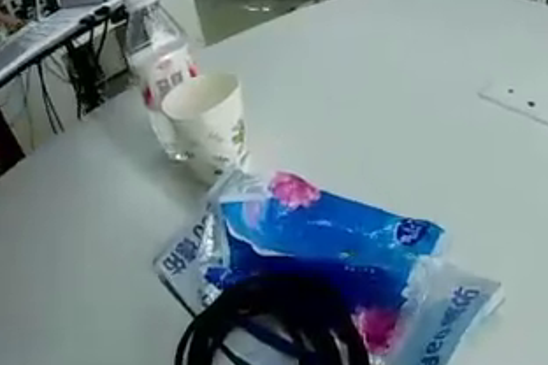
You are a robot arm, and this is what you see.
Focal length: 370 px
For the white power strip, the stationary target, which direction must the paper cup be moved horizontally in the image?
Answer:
Right
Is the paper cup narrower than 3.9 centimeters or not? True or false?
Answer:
False
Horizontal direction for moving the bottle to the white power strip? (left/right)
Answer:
Right
